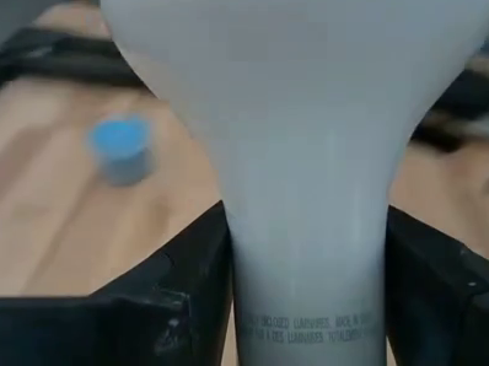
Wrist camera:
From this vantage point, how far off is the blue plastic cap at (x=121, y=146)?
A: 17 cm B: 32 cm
B

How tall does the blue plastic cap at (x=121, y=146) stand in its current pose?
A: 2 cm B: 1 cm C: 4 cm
C

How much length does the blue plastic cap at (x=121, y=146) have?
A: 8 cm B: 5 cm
B

